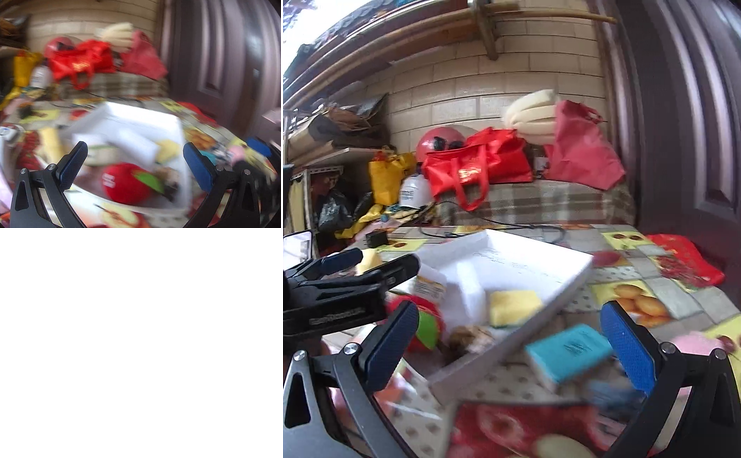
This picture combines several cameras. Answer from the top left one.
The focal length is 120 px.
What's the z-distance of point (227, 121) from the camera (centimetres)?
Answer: around 58.5 centimetres
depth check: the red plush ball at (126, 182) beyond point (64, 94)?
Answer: no
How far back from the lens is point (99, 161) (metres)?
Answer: around 0.139 metres
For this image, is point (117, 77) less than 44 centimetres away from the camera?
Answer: no
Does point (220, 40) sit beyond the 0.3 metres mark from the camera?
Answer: yes
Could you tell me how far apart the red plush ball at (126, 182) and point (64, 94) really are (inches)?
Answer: around 25.9 inches
